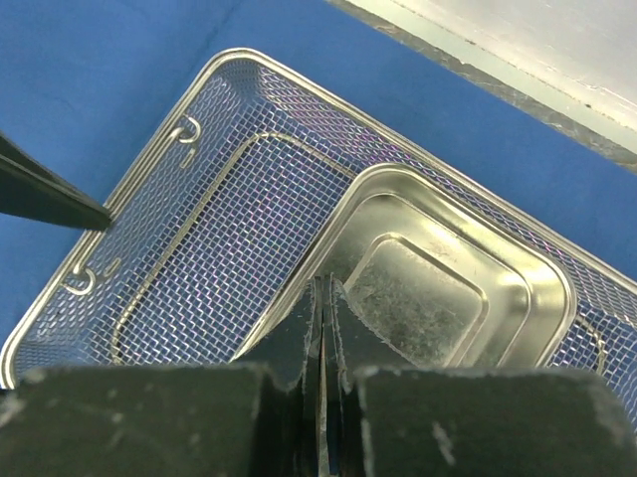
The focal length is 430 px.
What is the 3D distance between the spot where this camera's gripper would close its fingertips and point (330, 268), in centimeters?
16.0

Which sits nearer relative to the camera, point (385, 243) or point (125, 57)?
point (385, 243)

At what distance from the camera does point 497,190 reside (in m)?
0.32

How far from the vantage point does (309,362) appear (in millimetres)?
78

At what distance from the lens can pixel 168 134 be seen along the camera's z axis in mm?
262

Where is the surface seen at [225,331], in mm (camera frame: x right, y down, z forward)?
(-66, 66, 308)

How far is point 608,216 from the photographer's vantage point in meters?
0.31

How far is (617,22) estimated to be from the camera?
27.3 centimetres

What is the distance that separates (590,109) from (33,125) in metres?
0.44

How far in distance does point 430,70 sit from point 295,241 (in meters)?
0.17

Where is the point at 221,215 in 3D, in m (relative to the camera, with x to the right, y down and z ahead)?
(-0.072, -0.017, 0.321)

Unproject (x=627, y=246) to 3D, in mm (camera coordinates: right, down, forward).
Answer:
(227, 6, 308)

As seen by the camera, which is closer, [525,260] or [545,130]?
[525,260]

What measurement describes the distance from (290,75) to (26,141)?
0.22 metres

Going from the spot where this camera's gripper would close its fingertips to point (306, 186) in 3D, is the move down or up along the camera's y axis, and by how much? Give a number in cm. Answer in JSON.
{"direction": "up", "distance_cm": 5.6}

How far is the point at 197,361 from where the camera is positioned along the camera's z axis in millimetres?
304

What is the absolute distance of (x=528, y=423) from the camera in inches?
1.21

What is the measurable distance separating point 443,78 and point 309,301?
27.8 cm

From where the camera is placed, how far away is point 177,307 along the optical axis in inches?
12.29

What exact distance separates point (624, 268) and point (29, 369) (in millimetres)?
400

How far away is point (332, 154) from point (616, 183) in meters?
0.21

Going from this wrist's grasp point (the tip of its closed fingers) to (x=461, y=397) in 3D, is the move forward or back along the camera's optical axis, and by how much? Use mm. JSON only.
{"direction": "back", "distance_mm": 117}

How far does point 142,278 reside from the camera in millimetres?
315

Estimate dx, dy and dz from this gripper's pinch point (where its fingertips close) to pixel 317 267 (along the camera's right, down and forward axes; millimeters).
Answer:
(-3, 2, 140)

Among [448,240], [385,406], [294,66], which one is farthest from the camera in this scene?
[294,66]

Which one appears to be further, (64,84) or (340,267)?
(64,84)

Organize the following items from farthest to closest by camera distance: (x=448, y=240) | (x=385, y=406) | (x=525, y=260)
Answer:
(x=448, y=240) > (x=525, y=260) > (x=385, y=406)
